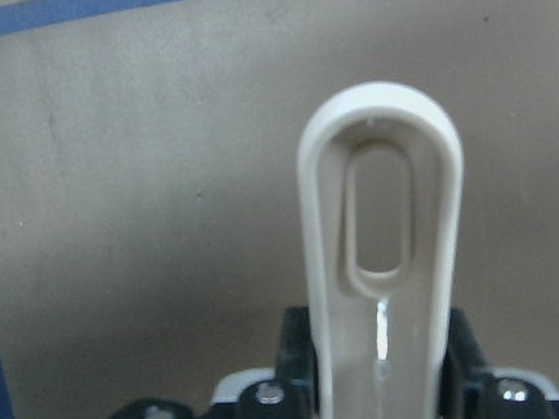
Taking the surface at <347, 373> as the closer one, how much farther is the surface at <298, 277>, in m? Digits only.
0.070
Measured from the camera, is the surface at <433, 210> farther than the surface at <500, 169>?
no
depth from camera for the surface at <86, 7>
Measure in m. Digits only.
0.226
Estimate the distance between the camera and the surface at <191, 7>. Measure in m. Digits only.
0.217
